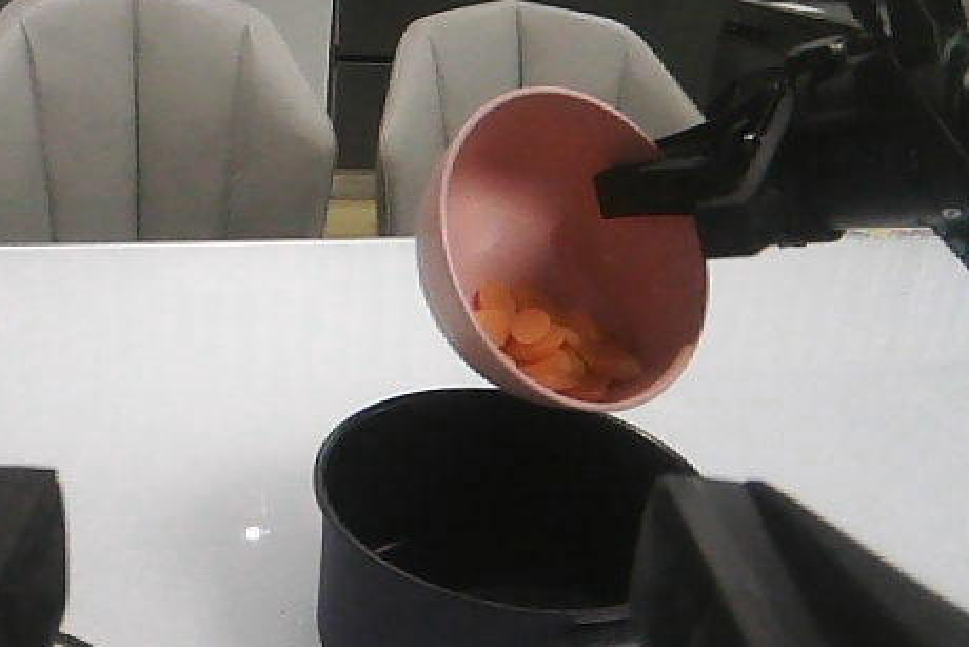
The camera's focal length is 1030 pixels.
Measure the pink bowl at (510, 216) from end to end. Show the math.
Real size ≈ 13.2 cm
Edge pixels: (483, 107), (631, 405)
Size in pixels = sqrt((631 - 483)^2 + (405 - 107)^2) = 333 px
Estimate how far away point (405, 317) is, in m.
0.816
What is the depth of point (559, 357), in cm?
42.7
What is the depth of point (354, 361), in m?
0.737
